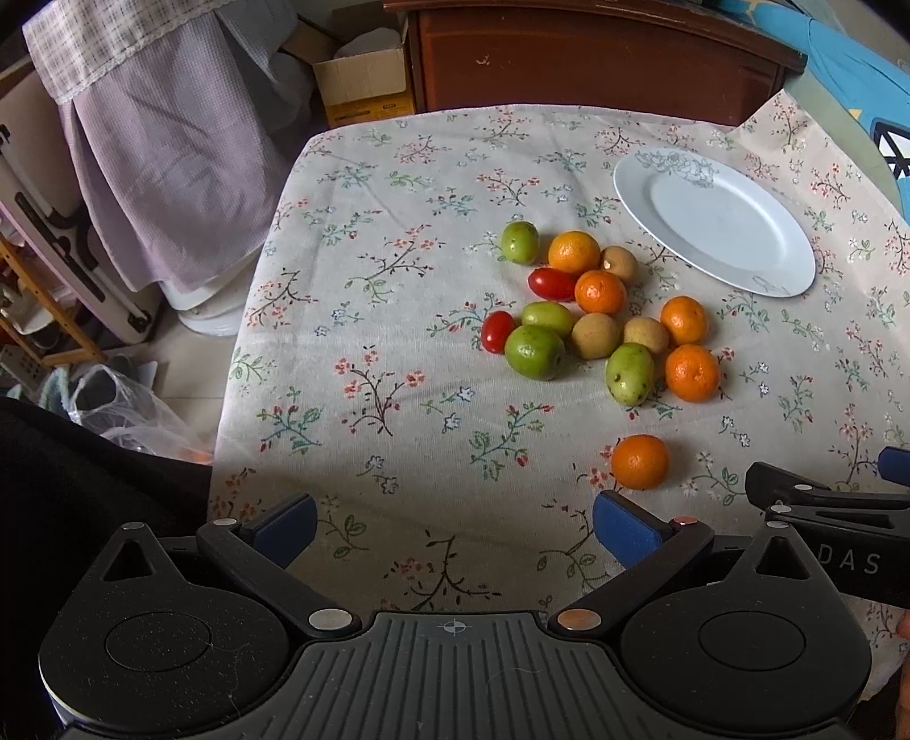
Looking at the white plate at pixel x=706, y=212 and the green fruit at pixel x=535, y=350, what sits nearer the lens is the green fruit.
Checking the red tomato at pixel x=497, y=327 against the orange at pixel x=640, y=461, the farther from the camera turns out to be the red tomato.
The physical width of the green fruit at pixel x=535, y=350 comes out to 0.031 m.
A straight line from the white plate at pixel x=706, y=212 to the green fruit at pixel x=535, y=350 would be 0.246 m long.
